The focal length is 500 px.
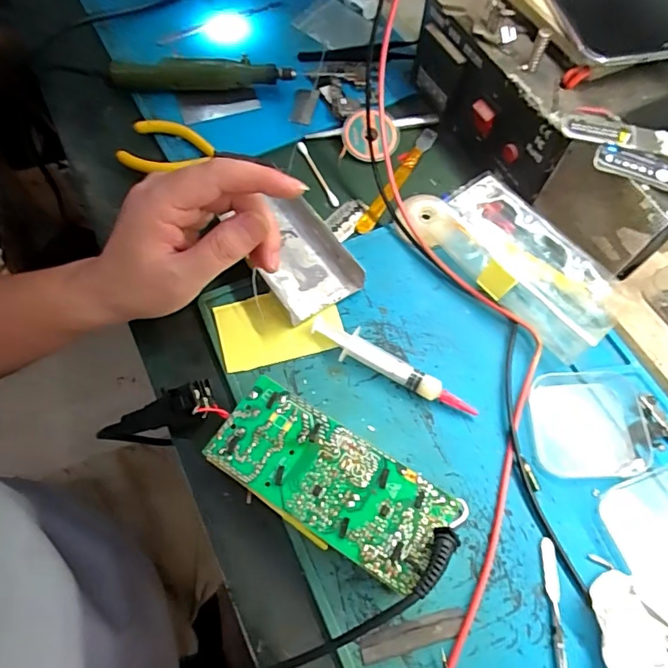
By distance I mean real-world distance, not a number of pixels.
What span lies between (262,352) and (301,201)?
11.7 centimetres

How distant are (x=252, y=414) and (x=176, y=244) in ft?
0.344

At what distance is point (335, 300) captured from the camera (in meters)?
0.350

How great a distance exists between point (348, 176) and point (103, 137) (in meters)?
0.200

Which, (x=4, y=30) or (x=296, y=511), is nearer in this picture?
(x=296, y=511)

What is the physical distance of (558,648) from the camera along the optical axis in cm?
25.8

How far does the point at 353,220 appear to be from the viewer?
1.258 feet

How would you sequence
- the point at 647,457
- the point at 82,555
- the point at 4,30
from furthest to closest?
1. the point at 4,30
2. the point at 82,555
3. the point at 647,457

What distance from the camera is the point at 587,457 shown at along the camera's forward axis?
30.2 cm

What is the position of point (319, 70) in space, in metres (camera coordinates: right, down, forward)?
(-0.013, -0.240, 0.455)

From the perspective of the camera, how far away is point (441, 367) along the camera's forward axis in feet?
1.079

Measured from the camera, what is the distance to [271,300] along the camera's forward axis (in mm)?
347

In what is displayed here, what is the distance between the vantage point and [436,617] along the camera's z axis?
0.265 meters

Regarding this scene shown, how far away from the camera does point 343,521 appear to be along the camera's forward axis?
263 mm

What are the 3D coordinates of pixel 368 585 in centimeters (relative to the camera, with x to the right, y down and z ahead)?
(1.9, 13.6, 27.2)

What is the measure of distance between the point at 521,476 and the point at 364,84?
345mm

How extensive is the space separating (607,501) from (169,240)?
29.1 centimetres

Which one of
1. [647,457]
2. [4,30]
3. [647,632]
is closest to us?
[647,632]

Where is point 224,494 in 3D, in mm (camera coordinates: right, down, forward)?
(-64, 94, 293)

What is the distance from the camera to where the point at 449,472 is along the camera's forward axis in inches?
11.76

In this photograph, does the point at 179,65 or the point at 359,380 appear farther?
the point at 179,65

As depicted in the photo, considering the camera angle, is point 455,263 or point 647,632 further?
point 455,263

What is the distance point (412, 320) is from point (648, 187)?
15.8 cm
